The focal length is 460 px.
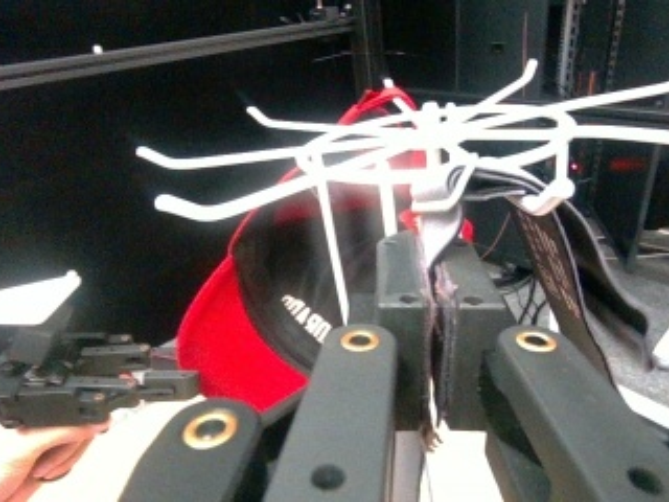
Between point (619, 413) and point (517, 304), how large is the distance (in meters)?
1.699

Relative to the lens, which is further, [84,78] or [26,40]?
[84,78]

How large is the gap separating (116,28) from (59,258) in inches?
21.53

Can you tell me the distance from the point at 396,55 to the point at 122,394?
1.524m

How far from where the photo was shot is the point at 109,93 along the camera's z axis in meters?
1.086

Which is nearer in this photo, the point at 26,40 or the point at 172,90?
the point at 26,40

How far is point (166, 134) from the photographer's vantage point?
1.193m

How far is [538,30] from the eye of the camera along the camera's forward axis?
125.5 cm

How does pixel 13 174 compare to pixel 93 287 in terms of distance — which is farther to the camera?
pixel 93 287

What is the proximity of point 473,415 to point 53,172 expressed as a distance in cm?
119.6

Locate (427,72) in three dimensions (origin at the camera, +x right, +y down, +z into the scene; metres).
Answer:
(0.321, -0.615, 1.535)

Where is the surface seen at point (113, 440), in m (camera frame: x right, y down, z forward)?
(-0.269, 0.232, 0.578)

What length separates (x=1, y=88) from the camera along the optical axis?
3.065 ft

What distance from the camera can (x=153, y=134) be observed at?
1174 millimetres

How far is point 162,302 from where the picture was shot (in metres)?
1.316

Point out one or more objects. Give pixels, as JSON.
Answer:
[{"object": "pinched grey strap", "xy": [435, 210]}]

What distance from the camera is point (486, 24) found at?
4.443 feet

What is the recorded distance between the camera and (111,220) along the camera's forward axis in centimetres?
117.5
